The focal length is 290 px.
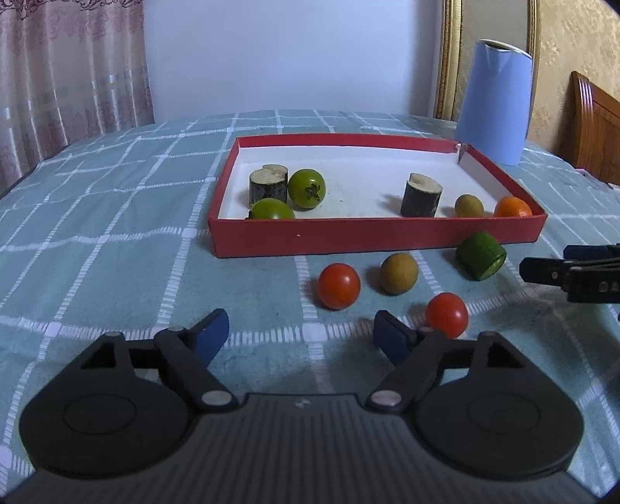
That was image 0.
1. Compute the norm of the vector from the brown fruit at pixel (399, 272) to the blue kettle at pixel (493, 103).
0.444 m
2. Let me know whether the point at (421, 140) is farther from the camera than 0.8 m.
no
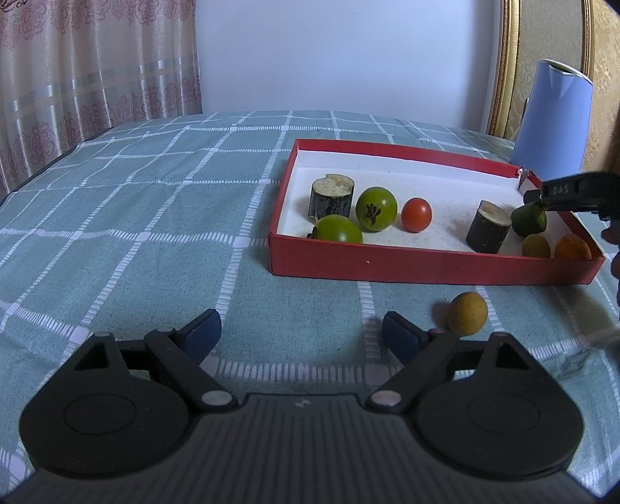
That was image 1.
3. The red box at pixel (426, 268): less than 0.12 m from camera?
no
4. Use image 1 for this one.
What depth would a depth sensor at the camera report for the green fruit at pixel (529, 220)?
0.214 m
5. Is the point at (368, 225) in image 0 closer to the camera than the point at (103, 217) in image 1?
yes
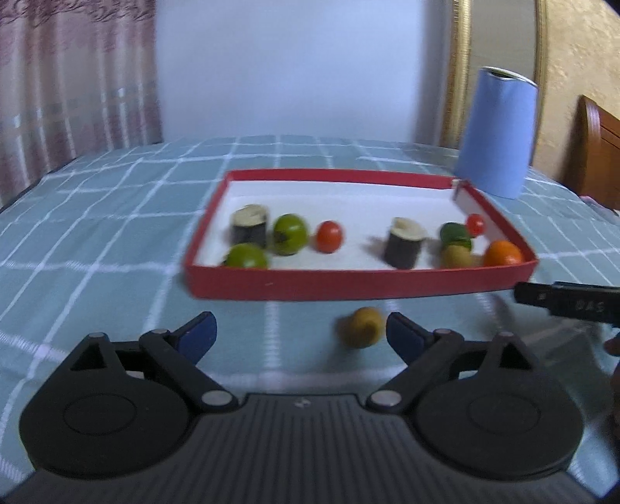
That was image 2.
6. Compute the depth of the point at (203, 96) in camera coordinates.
1.076 m
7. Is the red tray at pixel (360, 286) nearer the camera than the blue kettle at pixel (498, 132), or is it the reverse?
the red tray
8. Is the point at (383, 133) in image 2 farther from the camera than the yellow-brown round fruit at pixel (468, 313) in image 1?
yes
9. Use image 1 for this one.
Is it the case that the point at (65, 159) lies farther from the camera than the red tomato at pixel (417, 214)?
yes
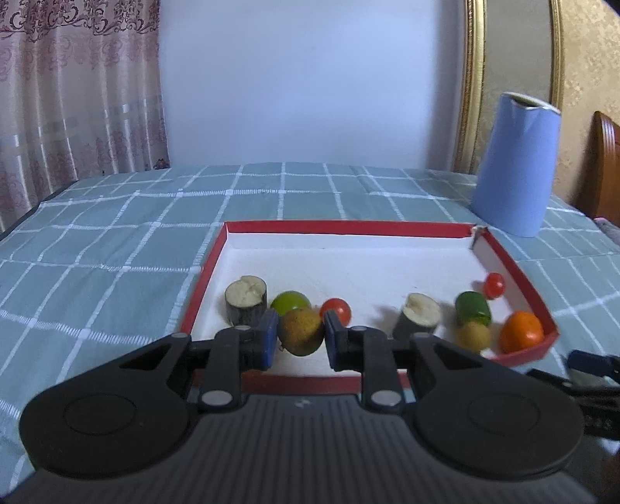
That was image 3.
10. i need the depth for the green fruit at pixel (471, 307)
0.216 m
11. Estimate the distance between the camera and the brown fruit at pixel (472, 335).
0.195 m
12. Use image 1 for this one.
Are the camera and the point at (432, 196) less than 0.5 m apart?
yes
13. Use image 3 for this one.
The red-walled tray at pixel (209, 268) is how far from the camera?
0.256 m
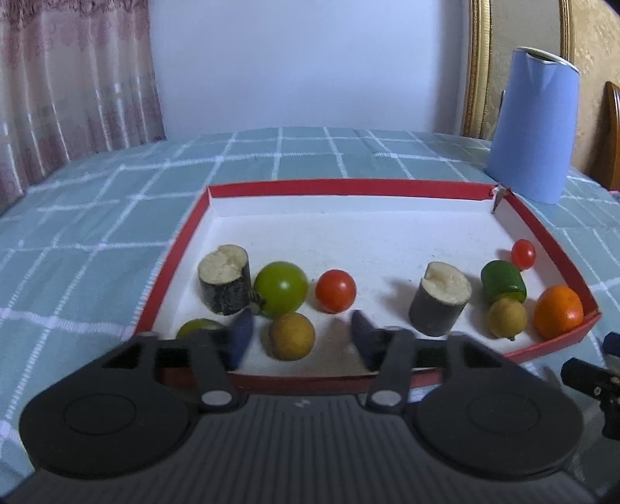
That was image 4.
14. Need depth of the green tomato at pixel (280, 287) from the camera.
0.166 m
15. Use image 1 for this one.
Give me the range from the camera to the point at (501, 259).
0.163 m
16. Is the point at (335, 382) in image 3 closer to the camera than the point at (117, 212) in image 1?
yes
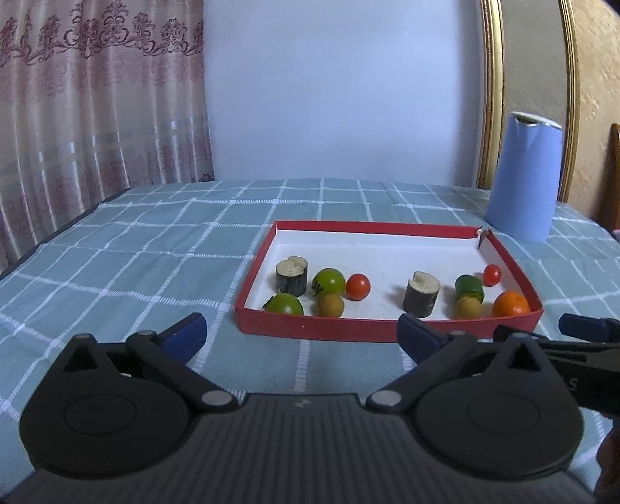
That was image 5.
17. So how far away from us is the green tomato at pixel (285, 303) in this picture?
0.256 m
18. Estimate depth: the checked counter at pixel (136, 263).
0.374 m
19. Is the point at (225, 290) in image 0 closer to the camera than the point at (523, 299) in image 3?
yes
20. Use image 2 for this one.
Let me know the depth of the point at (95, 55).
0.721 m
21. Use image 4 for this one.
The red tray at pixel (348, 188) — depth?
0.270 m
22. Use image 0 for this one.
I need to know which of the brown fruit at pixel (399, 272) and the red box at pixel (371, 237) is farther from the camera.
the red box
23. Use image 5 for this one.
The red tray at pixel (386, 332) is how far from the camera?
0.239 m
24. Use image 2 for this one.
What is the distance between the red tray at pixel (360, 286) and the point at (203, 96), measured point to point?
1.191 m
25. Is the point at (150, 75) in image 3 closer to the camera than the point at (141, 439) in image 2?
no
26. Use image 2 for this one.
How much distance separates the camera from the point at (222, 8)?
0.845 m
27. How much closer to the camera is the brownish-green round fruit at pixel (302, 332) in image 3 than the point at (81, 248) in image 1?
0.068 m
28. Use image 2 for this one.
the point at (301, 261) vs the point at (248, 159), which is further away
the point at (248, 159)
